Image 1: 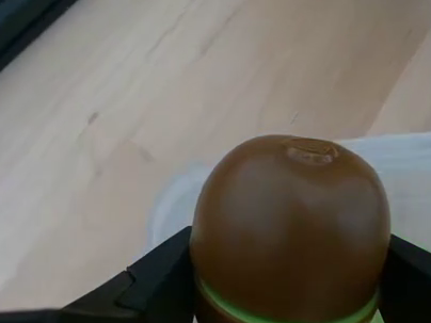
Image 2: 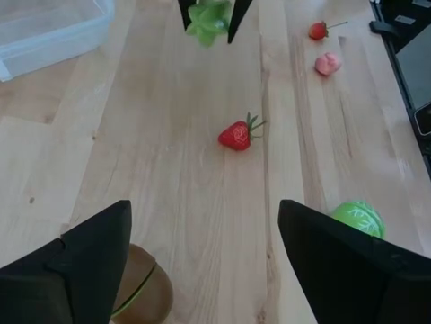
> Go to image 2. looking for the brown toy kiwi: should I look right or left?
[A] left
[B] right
[A]
